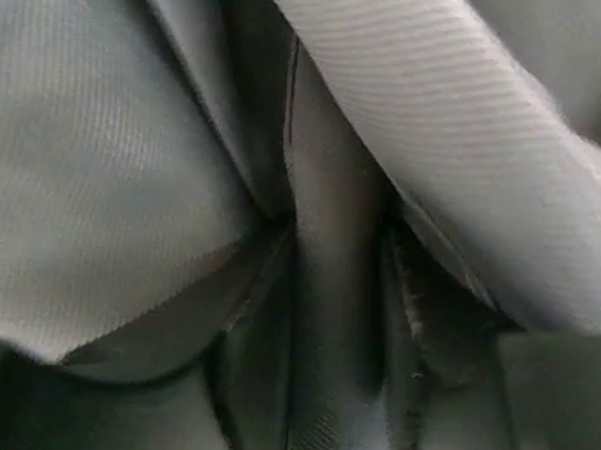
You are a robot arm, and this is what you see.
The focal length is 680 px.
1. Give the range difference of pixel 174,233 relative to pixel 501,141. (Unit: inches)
1.2 inches more distance.
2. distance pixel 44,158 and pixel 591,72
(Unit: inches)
Roughly 3.9 inches in a straight line.
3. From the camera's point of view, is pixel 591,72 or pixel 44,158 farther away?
Pixel 591,72 is more distant.
